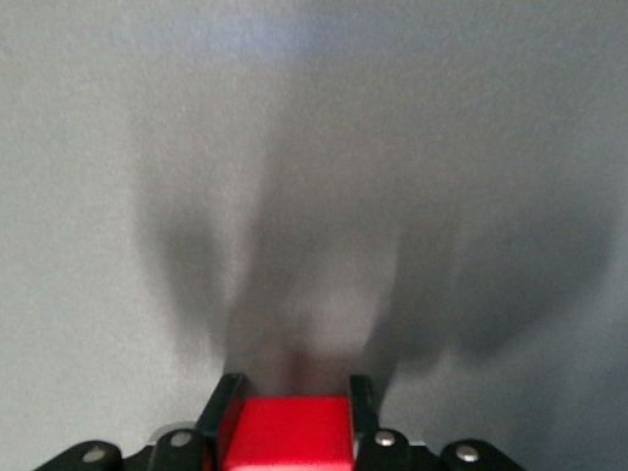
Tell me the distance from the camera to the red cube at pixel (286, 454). 11.9 cm
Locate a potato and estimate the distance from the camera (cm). I don't see any potato in this image.
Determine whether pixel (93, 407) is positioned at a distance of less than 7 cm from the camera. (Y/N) N
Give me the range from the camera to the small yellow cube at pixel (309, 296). I can't answer that: there isn't a small yellow cube in the photo.
